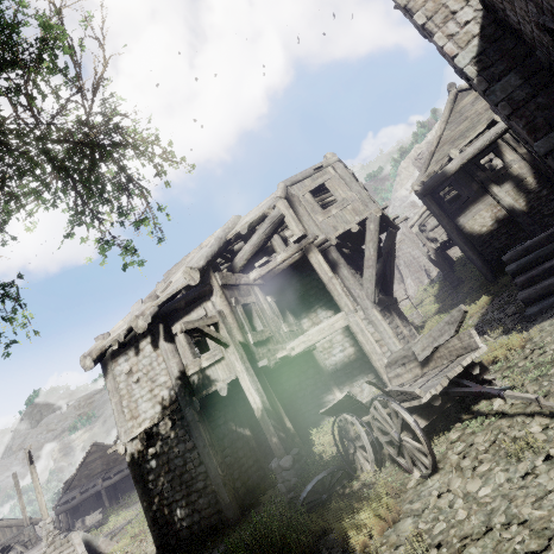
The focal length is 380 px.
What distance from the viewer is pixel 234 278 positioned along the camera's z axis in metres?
12.3

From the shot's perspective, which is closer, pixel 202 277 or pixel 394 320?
pixel 202 277

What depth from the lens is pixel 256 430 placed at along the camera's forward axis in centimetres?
1725

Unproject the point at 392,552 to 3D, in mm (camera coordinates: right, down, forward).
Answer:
(1275, 3066, 4709)

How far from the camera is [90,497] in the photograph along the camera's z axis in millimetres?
39026

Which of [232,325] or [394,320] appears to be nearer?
[232,325]

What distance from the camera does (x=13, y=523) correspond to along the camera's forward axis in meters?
32.2

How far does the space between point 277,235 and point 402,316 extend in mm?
6734

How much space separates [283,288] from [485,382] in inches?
351

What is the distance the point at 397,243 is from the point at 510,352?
64.5 feet

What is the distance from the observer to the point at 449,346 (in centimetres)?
695

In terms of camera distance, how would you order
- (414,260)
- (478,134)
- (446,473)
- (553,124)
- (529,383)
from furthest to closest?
(414,260) > (478,134) > (553,124) > (529,383) > (446,473)

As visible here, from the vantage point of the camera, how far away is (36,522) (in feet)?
108

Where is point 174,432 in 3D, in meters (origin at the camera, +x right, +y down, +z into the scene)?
(-3.01, 4.41, 11.23)

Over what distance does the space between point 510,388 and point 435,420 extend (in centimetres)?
157

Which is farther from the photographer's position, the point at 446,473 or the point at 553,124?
the point at 553,124

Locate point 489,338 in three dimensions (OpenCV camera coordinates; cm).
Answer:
(530, 148, 1021)

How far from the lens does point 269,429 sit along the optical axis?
29.1ft

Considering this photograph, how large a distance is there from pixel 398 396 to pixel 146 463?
8.68 meters

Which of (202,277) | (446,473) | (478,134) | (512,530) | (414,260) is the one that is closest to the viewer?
(512,530)

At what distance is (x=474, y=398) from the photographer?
733 centimetres

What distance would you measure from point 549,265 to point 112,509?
40232 millimetres

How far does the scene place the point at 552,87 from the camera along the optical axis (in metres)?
8.56
